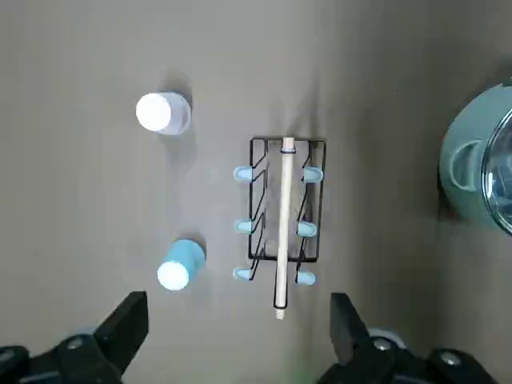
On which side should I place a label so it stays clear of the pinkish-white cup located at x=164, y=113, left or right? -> right
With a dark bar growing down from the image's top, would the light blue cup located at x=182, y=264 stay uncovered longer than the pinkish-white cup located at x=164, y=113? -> yes
